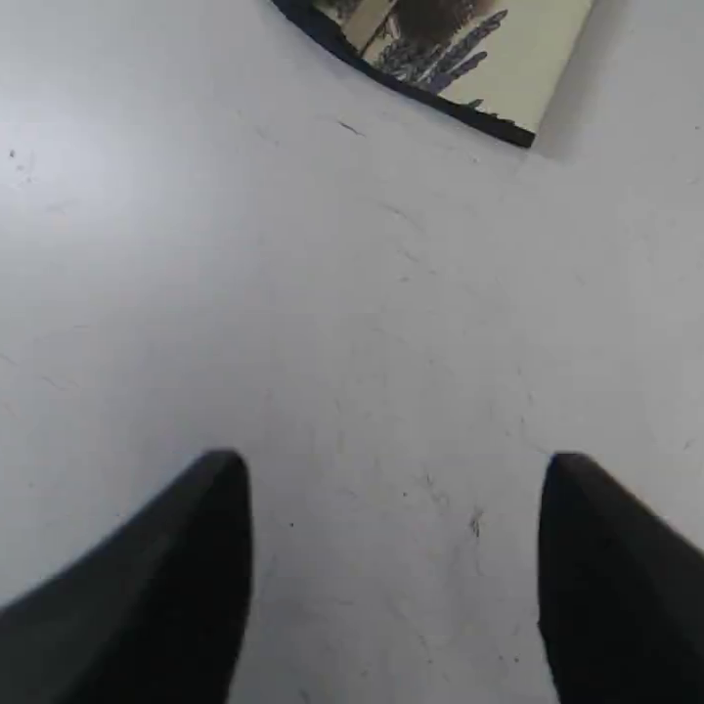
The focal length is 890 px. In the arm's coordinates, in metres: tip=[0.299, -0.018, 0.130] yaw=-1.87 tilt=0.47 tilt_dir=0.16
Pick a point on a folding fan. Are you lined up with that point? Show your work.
Folding fan: at (522, 49)
Spot straight below the gripper: (497, 443)
Gap right in the picture ≈ 0.007 m
Gap up in the picture ≈ 0.118 m
Picture right, in the arm's axes = (cos(yaw), sin(yaw)) = (cos(-1.87), sin(-1.87)) = (-0.295, -0.956)
Picture up, in the arm's axes = (-sin(yaw), cos(yaw)) = (0.956, -0.295)
Move = gap right × picture right + gap up × picture up = 0.007 × (-0.295, -0.956) + 0.118 × (0.956, -0.295) = (0.111, -0.042) m
Goal = tip + move = (0.299, -0.018) + (0.111, -0.042) = (0.410, -0.060) m
Length of the move = √(0.111² + (-0.042)²) = 0.119 m
Lined up (within 0.02 m)? 0.119 ≥ 0.02, so no
